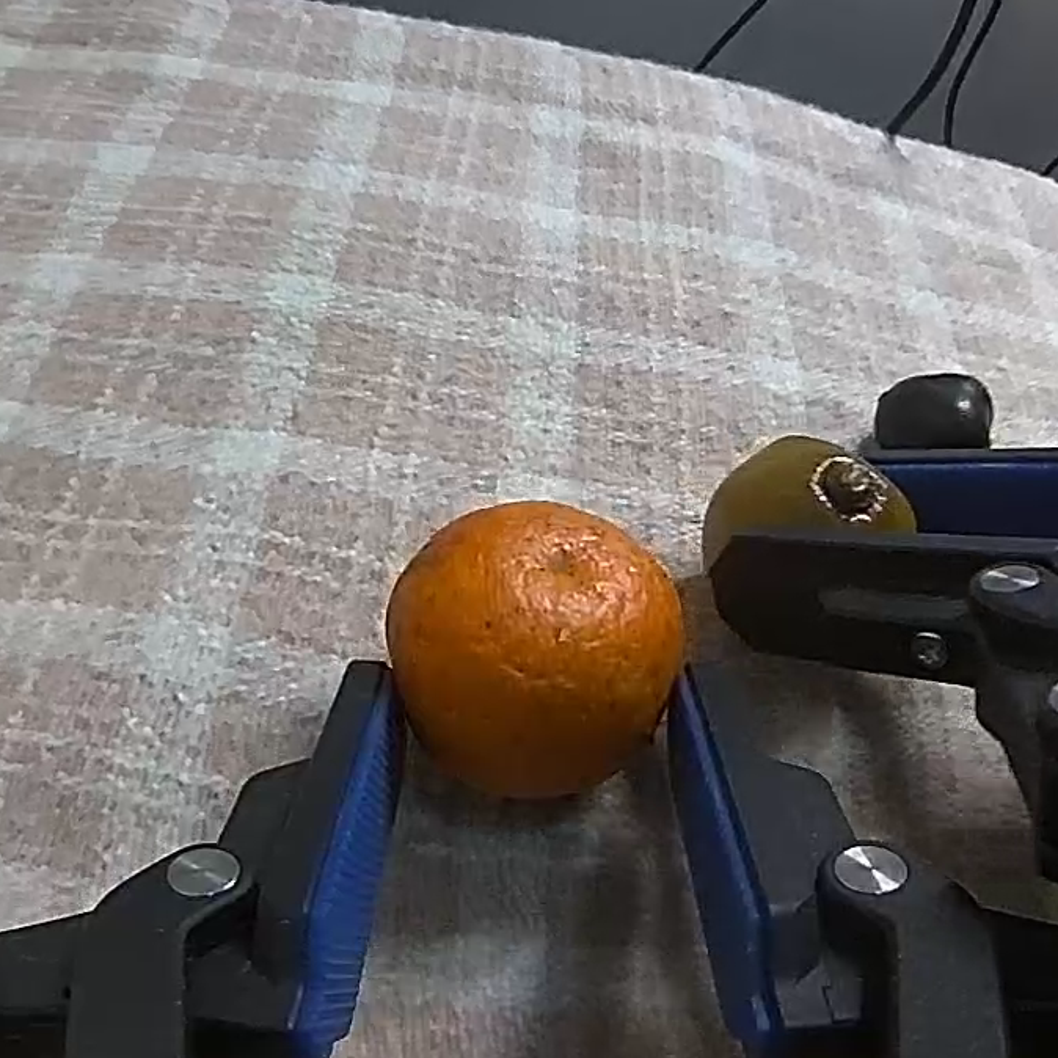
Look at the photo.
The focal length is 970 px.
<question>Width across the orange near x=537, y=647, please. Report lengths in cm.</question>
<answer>3.7 cm or so.</answer>
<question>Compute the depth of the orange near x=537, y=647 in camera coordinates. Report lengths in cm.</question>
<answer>Estimated at 10.8 cm.</answer>
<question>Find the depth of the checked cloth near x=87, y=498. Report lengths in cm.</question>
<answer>Its depth is about 14.1 cm.</answer>
